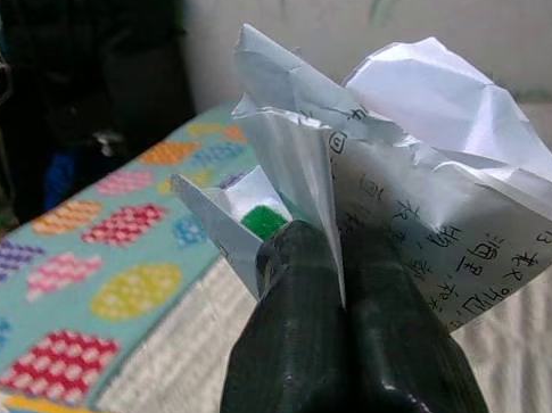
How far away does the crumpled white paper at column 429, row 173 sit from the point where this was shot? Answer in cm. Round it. The crumpled white paper at column 429, row 173 sits about 9cm away.
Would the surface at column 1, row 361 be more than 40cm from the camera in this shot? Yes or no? Yes
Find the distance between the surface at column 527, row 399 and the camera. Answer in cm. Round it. It's 42cm away.
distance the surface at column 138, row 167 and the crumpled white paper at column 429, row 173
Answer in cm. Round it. Approximately 109cm.
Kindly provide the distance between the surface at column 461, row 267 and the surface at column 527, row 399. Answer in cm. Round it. It's about 42cm.
